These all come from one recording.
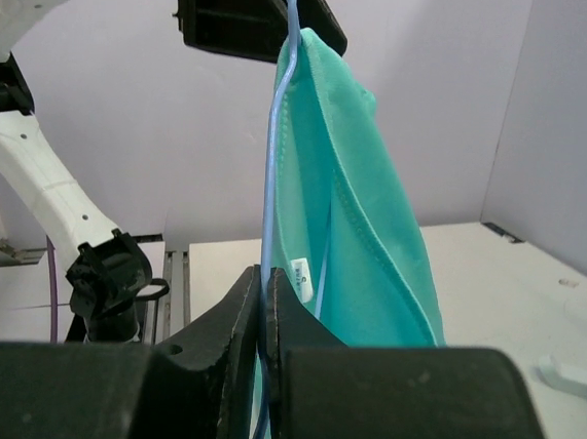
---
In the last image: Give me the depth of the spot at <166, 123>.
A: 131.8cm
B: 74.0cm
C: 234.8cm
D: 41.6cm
B
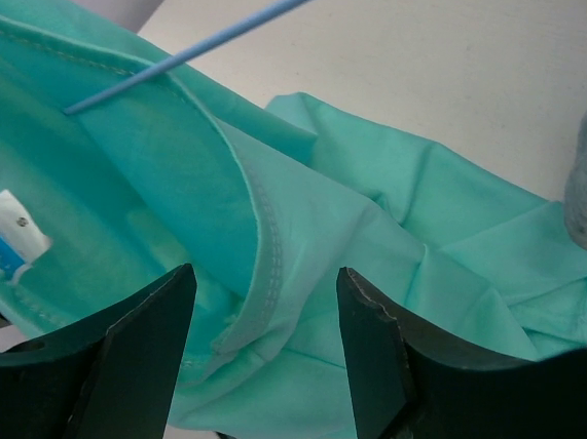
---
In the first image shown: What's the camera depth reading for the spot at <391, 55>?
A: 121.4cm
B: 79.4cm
B
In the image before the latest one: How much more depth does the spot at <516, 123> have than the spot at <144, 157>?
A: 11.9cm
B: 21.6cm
A
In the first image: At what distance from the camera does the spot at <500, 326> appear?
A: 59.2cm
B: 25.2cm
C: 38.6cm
A
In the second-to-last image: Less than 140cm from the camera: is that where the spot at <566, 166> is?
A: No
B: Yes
B
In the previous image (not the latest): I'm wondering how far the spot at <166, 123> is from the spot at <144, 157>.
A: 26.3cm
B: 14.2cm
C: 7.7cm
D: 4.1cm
C
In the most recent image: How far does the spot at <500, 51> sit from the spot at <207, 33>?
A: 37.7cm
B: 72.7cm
A
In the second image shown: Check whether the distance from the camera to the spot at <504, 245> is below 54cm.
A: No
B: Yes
B
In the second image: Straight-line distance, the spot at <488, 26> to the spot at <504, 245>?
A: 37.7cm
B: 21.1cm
B
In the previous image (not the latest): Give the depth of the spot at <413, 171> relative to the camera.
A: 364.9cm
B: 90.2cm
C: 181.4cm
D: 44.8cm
B
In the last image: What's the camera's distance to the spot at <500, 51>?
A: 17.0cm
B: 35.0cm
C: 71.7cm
B
